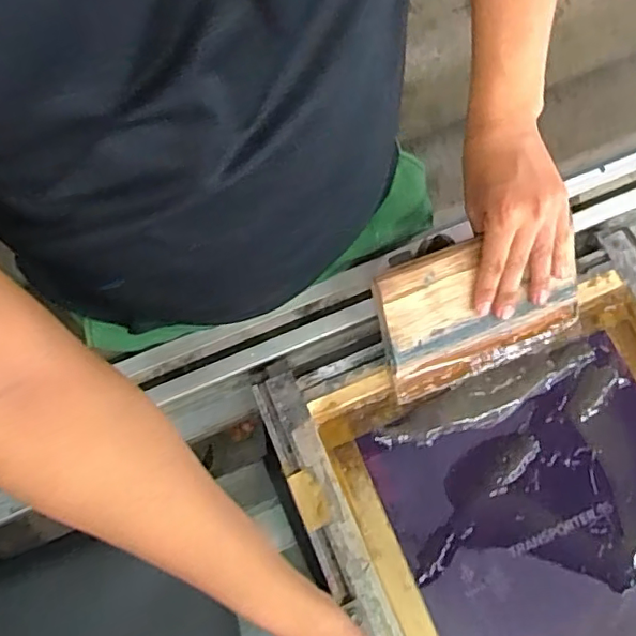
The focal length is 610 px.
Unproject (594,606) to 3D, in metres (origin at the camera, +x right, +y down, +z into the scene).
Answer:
(0.225, 0.235, 0.497)

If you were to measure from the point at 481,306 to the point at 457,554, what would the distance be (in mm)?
208

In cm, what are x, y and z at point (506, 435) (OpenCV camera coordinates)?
(16.9, 10.5, 54.7)

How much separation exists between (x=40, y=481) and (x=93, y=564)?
0.720m

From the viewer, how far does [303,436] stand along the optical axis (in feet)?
1.724

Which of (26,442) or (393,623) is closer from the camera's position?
(26,442)

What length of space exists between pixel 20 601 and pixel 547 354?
746mm

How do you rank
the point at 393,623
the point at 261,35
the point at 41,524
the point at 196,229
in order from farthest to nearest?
the point at 41,524 → the point at 393,623 → the point at 196,229 → the point at 261,35

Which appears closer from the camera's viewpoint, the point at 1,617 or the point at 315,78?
the point at 315,78

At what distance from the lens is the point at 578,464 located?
53.7 centimetres

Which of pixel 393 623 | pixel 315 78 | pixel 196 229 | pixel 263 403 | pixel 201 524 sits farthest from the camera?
pixel 263 403

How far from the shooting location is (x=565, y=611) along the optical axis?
495 millimetres

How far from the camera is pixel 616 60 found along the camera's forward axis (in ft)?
5.005

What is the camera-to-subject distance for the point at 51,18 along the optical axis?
0.653 ft

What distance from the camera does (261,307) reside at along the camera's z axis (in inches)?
16.18

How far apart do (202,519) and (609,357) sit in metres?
0.405

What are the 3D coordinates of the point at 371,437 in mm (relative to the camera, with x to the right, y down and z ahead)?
(48, 107, 549)

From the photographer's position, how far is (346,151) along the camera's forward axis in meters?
0.330

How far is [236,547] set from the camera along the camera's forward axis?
1.207 feet

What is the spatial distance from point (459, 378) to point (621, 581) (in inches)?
8.23

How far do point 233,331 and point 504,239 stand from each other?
257 mm

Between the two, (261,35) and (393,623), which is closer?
(261,35)

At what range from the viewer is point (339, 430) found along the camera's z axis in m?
0.547
